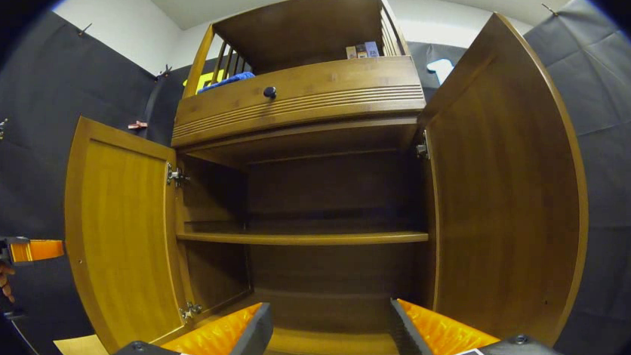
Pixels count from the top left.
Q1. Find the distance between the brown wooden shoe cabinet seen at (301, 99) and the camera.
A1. 0.454 m

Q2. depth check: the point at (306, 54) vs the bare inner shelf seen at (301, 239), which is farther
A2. The point at (306, 54)

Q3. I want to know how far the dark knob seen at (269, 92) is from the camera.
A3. 0.453 m

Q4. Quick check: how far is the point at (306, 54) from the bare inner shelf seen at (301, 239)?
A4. 0.859 m

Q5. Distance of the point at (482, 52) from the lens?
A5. 0.158 m

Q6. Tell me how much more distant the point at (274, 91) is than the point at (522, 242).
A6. 0.321 m

